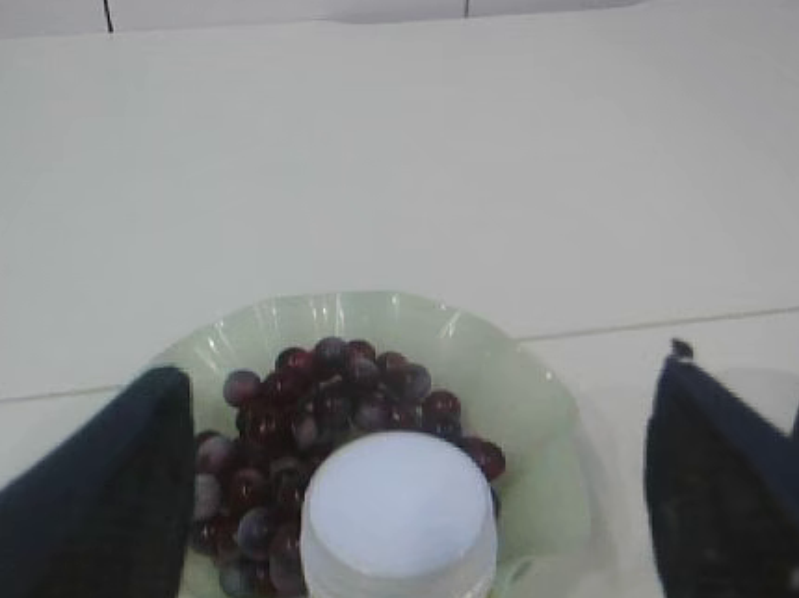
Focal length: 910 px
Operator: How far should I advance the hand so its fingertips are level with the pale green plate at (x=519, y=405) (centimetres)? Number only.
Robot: 27.3
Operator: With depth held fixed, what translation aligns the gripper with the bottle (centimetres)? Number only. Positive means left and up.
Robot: (0.3, -5.7)
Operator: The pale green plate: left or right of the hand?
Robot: right
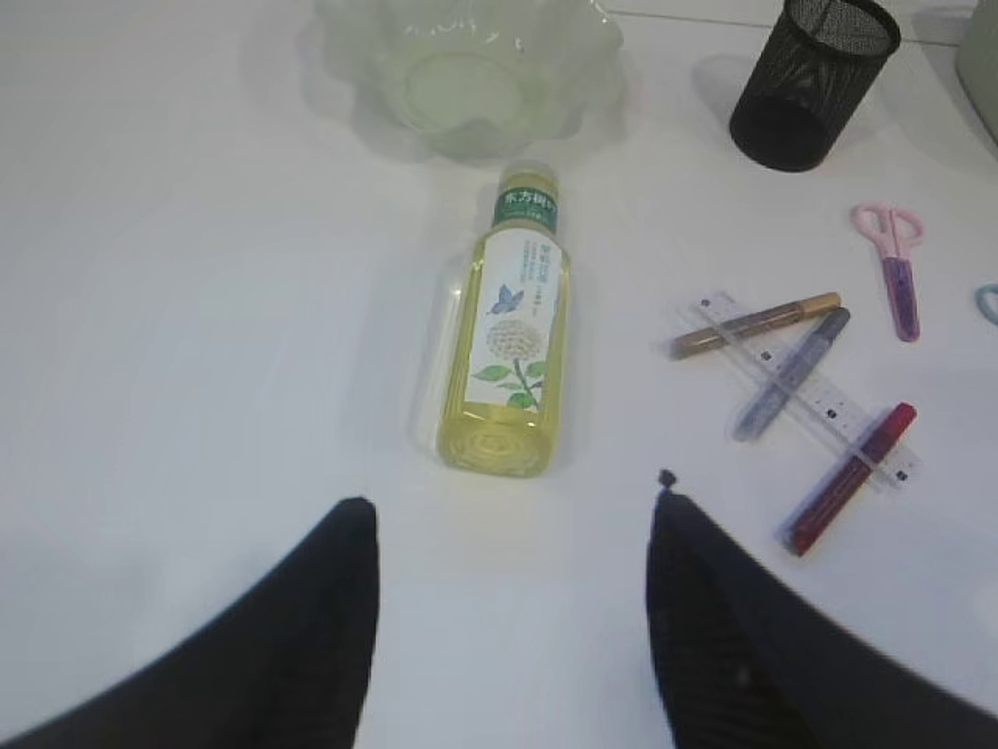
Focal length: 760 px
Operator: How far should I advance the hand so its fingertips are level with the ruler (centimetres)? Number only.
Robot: 31.5
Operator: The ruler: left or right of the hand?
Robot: right
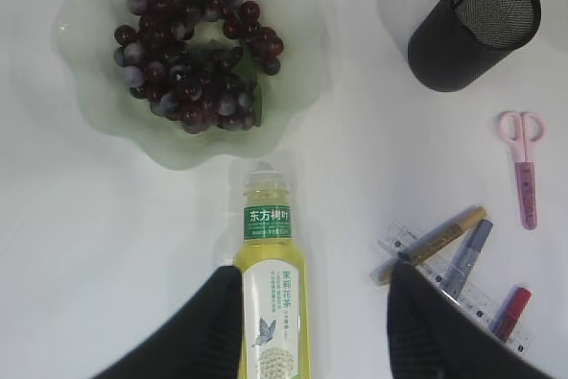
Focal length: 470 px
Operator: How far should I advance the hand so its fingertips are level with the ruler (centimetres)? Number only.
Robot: 27.7
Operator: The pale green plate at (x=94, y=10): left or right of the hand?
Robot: left
